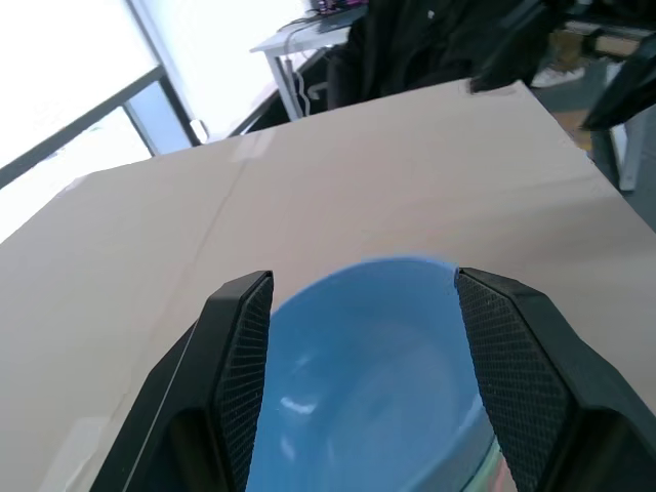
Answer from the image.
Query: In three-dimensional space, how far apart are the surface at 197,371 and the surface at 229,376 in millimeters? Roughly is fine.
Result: 5 millimetres
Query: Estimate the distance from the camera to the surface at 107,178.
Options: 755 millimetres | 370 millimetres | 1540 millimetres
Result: 755 millimetres
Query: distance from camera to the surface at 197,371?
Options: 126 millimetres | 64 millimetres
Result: 64 millimetres
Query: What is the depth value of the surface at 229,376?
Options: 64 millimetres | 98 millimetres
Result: 64 millimetres
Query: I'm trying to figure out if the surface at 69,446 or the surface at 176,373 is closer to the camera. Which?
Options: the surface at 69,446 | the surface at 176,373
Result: the surface at 176,373
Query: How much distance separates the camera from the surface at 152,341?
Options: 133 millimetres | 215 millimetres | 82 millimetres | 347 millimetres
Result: 347 millimetres
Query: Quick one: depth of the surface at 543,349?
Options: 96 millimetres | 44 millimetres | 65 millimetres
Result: 65 millimetres
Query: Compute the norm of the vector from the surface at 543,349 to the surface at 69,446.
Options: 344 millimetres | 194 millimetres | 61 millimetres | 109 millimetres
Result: 344 millimetres
